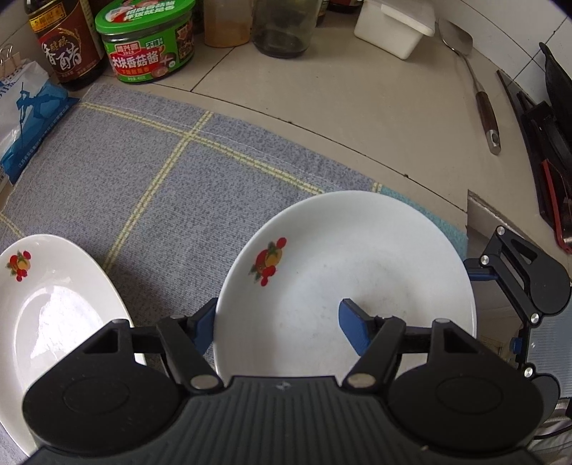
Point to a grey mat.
<171, 186>
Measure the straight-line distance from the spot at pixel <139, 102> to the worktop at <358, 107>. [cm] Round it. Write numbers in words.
Twenty-two centimetres.
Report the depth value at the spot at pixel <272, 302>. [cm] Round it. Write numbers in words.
Sixteen centimetres.
